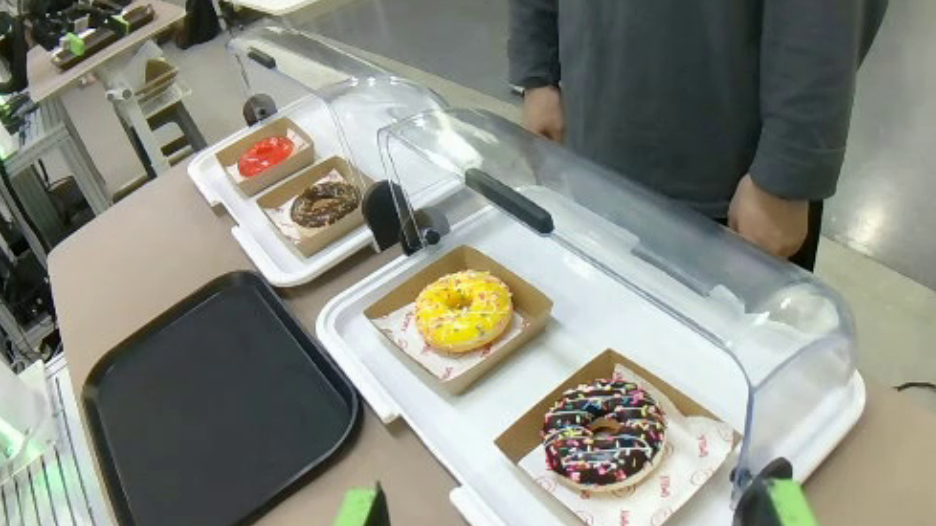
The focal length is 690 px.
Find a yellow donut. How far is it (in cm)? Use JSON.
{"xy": [462, 310], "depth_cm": 62.7}
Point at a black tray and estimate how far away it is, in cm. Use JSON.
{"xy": [215, 410], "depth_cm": 63.5}
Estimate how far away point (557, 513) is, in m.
0.488
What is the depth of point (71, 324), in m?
0.786
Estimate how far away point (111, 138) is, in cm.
320.7
